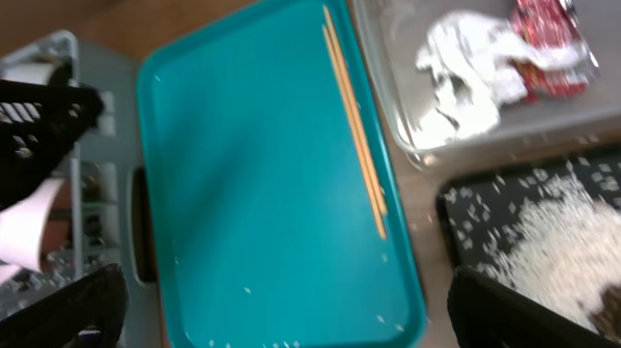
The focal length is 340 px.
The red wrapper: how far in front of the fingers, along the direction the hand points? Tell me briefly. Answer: 0.23 m in the pointing direction.
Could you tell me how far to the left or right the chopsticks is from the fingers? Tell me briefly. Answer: 0.07 m right.
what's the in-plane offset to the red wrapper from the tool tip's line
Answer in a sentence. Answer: 0.22 m right and 0.06 m up should do it.
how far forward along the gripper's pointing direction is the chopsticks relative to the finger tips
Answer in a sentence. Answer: That'd be 0.28 m.
